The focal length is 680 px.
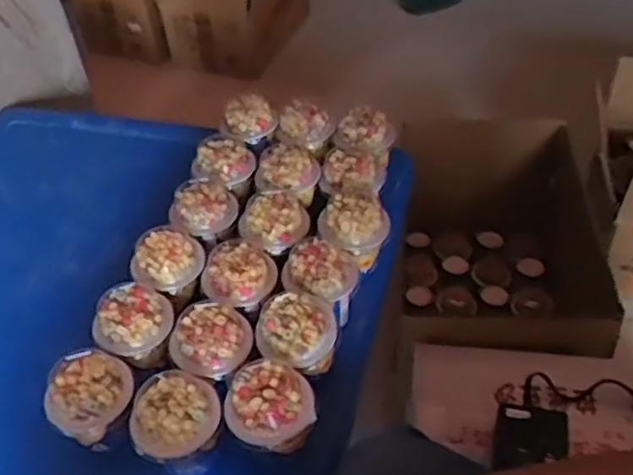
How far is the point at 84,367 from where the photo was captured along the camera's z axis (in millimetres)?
536

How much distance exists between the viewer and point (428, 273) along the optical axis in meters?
1.295

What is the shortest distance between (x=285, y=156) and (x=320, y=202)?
74mm

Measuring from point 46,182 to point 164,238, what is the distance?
0.283 metres

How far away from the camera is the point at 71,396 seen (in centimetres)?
52.0

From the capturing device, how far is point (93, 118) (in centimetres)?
90.9

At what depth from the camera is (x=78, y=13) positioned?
205.8 centimetres

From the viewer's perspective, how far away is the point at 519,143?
1.154 meters

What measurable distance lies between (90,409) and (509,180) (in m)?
0.887

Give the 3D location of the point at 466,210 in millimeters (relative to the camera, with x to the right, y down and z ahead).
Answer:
(274, -49, 1245)

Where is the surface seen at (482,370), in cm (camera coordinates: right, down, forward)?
(20.9, 16.8, 86.4)

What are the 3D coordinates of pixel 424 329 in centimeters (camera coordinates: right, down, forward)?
(13.9, 11.8, 87.6)

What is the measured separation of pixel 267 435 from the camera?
505mm

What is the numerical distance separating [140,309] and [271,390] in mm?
145

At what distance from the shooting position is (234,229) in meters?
0.680

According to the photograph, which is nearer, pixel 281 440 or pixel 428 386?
pixel 281 440

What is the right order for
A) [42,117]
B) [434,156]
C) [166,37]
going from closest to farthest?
[42,117] < [434,156] < [166,37]

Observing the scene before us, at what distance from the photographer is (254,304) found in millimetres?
604

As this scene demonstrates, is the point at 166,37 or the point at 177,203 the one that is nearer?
the point at 177,203

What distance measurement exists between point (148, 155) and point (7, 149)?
19.4cm

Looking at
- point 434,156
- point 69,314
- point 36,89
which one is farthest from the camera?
point 434,156

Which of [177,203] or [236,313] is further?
[177,203]

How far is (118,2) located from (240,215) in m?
1.478
